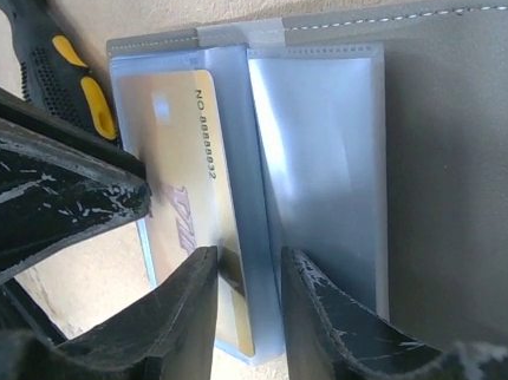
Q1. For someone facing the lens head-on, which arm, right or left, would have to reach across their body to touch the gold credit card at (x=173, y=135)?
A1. left

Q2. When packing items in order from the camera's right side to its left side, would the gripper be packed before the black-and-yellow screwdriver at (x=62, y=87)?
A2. yes

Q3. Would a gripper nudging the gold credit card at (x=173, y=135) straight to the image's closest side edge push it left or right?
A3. left

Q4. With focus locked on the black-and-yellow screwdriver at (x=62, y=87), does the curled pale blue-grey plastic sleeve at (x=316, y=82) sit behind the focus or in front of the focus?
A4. in front of the focus

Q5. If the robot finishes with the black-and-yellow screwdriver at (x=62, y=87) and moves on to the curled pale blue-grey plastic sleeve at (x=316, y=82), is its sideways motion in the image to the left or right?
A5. right

